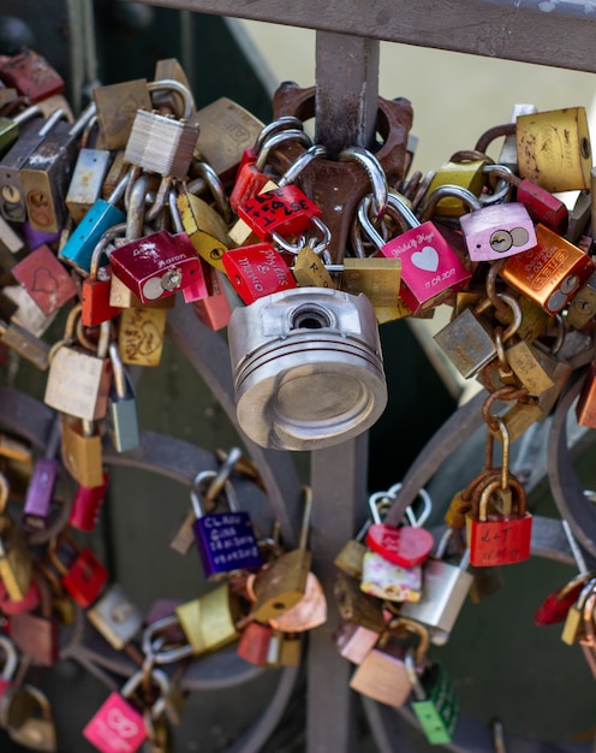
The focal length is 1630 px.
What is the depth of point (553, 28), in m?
0.767
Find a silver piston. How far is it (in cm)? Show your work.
Position in the image: (307, 368)
Edges: (304, 449), (309, 288)
Span in the image = sqrt((309 - 304)^2 + (449 - 288)^2) = 161 px
Physical span ≈ 7.5 cm
Distance = focal length * physical span / span in the image = 1630 * 7.5 / 161 = 75.9 cm
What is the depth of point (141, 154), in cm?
86.4
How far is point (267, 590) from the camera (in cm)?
100.3
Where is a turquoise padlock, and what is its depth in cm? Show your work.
Position in the image: (94, 229)
Edges: (70, 264), (130, 173)
Span in the image = sqrt((130 - 70)^2 + (264 - 173)^2) = 109 px
Physical span ≈ 5.9 cm
Distance = focal length * physical span / span in the image = 1630 * 5.9 / 109 = 88.2 cm
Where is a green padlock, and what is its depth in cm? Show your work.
Position in the image: (433, 700)
Edges: (412, 650), (446, 743)
Span in the image = sqrt((446 - 412)^2 + (743 - 650)^2) = 99 px
Physical span ≈ 6.4 cm
Distance = focal length * physical span / span in the image = 1630 * 6.4 / 99 = 105.4 cm
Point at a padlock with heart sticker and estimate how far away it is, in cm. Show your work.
Position in the image: (423, 261)
Edges: (389, 191), (442, 300)
Span in the image = sqrt((442 - 389)^2 + (300 - 191)^2) = 121 px
Physical span ≈ 6.1 cm
Distance = focal length * physical span / span in the image = 1630 * 6.1 / 121 = 82.2 cm
